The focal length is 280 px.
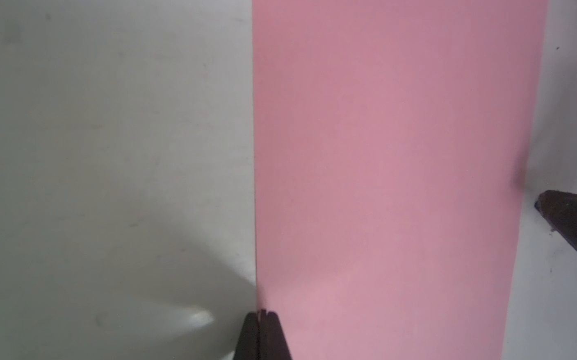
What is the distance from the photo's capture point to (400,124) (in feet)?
0.393

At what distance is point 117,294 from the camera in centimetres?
7.4

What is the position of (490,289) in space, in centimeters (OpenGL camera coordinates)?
(13.0, -6.6, -19.6)

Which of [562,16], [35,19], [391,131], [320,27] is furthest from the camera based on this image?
[562,16]

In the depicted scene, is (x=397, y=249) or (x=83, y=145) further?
(x=397, y=249)

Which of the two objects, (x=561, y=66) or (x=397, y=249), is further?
(x=561, y=66)

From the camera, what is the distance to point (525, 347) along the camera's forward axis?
256mm

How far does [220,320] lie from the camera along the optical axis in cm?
9.3

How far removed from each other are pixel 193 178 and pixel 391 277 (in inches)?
4.07

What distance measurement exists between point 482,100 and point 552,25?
9.1cm

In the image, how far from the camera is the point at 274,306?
0.104 meters

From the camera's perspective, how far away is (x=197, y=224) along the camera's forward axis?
0.083 m

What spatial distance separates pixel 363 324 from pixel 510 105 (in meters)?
0.145

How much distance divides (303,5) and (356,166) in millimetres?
57

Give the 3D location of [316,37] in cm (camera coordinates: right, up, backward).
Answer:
(0.9, 4.5, -9.1)

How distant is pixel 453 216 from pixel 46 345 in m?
0.174

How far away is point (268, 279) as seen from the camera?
0.101 meters

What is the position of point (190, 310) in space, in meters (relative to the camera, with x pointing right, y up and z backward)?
(-0.032, -0.039, -0.087)

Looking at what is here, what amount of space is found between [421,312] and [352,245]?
6.9cm

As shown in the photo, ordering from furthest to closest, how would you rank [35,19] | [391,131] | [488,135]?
[488,135] > [391,131] > [35,19]

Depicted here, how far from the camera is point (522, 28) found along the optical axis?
16.6 cm

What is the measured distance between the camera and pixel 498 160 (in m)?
0.173

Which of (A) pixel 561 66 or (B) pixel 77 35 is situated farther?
(A) pixel 561 66
